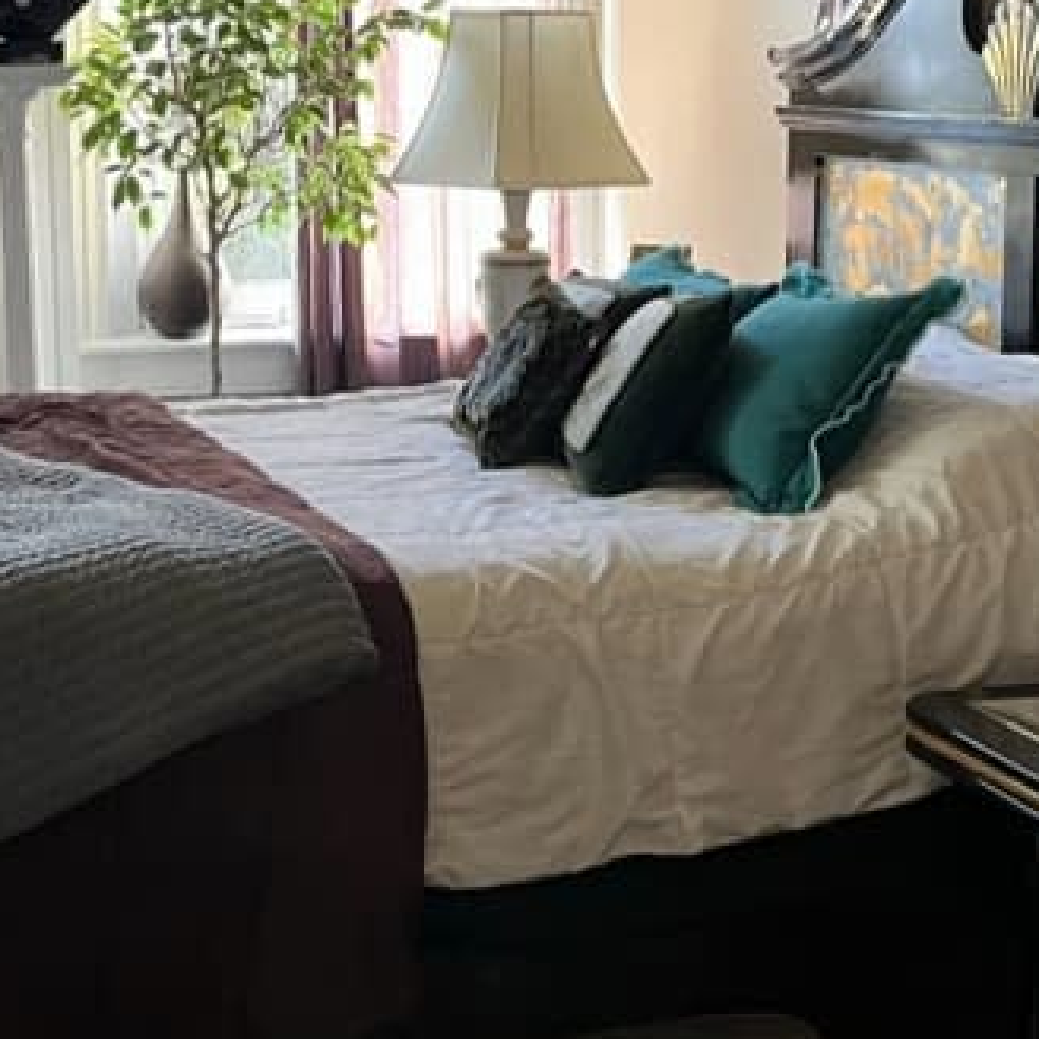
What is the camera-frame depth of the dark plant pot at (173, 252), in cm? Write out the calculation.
Edge pixels: (180, 182), (190, 340)
Actual size parallel to the image plane ≈ 33.2 cm
Apparent size = √((190 − 180)² + (340 − 182)²) = 158 px
Focal length ≈ 2380 px
Distance = focal length × actual size / apparent size = 2380 × 33.2 / 158 = 500.1 cm
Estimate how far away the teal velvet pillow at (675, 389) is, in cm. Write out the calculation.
Edge pixels: (700, 289), (598, 496)
Actual size parallel to the image plane ≈ 30.4 cm
Apparent size = √((700 − 598)² + (496 − 289)²) = 231 px
Distance = focal length × actual size / apparent size = 2380 × 30.4 / 231 = 313.2 cm
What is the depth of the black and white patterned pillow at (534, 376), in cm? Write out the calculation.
Edge pixels: (580, 285), (486, 469)
Actual size parallel to the image plane ≈ 29.5 cm
Apparent size = √((580 − 486)² + (469 − 285)²) = 207 px
Distance = focal length × actual size / apparent size = 2380 × 29.5 / 207 = 339.2 cm
